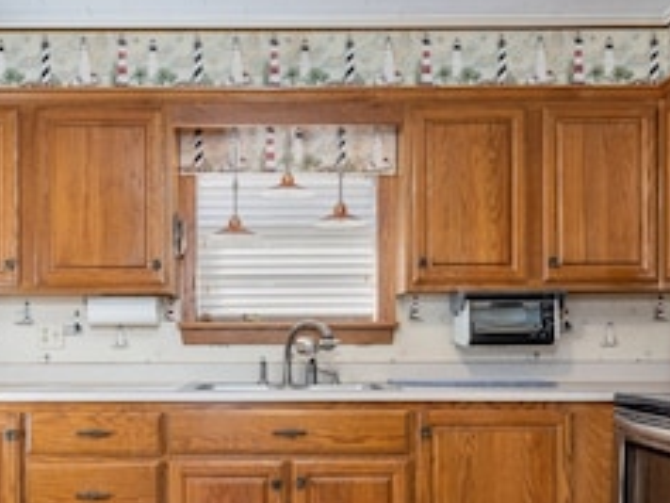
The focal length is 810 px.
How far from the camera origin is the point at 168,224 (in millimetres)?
3324

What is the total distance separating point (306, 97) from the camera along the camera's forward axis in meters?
3.44

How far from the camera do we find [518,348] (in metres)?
3.60

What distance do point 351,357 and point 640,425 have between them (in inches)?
47.6

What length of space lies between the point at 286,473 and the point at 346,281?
986 mm

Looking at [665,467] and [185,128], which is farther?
[185,128]

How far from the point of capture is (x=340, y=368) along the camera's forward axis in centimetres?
355

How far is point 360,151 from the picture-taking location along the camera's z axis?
11.7 feet

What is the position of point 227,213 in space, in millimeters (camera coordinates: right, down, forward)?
(-480, -157, 3560)

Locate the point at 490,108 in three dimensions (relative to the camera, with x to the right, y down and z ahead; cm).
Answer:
(61, -56, 348)

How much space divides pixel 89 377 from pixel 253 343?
0.74m

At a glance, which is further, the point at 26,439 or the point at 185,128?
the point at 185,128

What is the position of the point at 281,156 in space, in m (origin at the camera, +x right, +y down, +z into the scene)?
(-0.24, -0.39, 3.54)

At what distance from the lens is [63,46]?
337 centimetres

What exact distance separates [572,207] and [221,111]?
148cm

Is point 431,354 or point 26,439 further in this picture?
point 431,354

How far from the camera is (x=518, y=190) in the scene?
11.4 feet

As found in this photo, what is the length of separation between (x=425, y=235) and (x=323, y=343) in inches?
24.2

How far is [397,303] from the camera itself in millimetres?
3583

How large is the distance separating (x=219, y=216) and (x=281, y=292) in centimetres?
43

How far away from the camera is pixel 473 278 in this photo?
11.2ft
